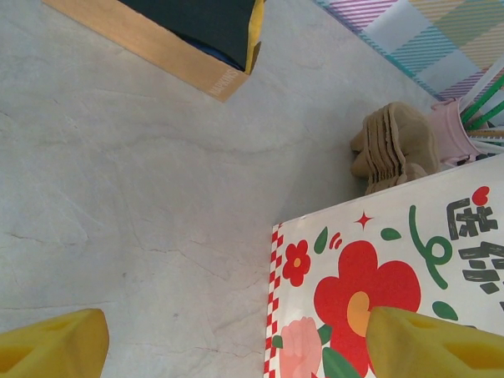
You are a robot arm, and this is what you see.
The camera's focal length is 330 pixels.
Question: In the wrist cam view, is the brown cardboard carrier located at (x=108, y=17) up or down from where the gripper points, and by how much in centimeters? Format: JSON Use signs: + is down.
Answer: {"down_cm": -9.4}

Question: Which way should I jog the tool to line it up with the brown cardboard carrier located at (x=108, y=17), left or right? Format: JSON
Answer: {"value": "left"}

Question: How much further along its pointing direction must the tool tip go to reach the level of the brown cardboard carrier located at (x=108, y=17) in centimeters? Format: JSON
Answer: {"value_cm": 28.3}

